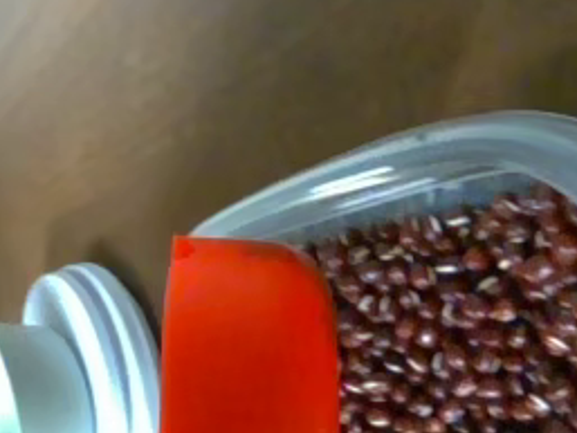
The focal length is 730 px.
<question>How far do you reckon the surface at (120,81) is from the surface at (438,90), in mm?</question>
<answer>225 mm.</answer>
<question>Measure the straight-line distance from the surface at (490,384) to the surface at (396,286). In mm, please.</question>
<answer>33 mm.</answer>
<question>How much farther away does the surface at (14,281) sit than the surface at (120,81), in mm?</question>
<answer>193 mm.</answer>
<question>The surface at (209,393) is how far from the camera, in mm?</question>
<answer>110 mm.</answer>
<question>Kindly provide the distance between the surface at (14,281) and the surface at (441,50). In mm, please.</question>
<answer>475 mm.</answer>
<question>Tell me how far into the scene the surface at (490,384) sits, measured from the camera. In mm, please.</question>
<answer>174 mm.</answer>
